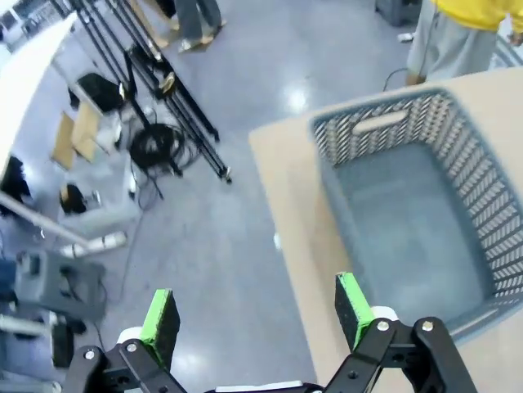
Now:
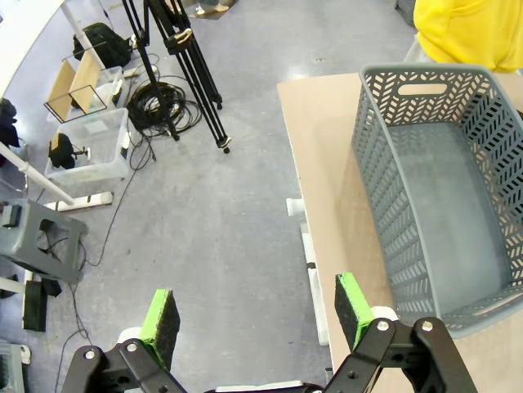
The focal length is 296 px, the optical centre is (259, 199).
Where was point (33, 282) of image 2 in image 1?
[58, 323]
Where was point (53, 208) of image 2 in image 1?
[70, 253]
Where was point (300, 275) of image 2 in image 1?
hidden
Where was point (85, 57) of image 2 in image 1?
[82, 108]
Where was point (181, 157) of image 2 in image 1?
[187, 192]
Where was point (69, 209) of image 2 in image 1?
[86, 253]
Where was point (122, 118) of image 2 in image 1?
[126, 162]
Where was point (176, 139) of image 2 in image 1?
[180, 175]
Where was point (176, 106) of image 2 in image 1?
[176, 144]
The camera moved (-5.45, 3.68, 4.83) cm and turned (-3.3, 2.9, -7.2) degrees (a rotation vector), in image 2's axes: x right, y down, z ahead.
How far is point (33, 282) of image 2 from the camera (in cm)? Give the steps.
Same point in image 1: (58, 323)
Lens distortion: too large to triangulate
Depth ~ 122.9 cm
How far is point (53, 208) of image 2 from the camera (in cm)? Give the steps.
Same point in image 1: (70, 253)
Lens distortion: too large to triangulate
Depth ~ 143.1 cm
